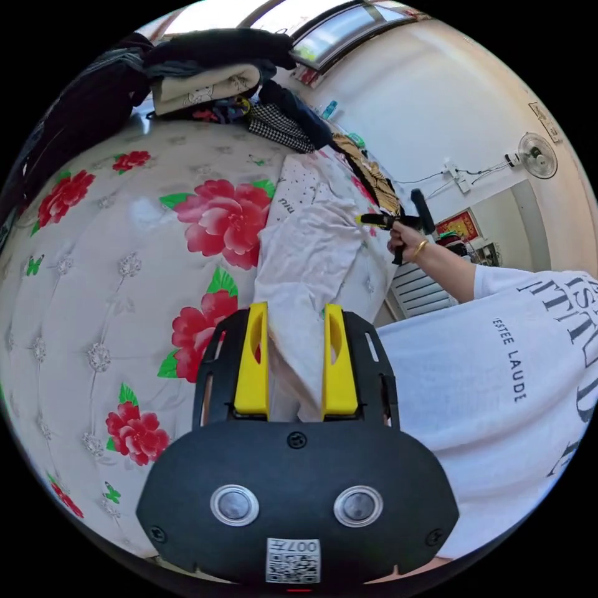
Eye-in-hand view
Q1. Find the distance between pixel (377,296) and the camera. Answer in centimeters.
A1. ~46.9 centimeters

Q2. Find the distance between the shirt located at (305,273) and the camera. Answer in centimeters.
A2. ~31.6 centimeters

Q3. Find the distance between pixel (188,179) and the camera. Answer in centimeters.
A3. ~24.9 centimeters

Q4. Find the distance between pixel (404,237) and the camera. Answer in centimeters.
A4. ~37.6 centimeters

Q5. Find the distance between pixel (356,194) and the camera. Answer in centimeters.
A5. ~67.5 centimeters

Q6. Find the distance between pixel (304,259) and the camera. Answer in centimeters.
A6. ~32.0 centimeters

